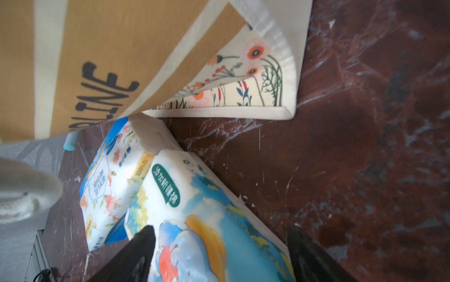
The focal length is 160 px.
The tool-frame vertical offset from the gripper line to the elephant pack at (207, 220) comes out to 2mm up.
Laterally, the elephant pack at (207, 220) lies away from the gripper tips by 9mm to the left.
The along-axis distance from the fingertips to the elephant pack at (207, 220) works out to 6mm.
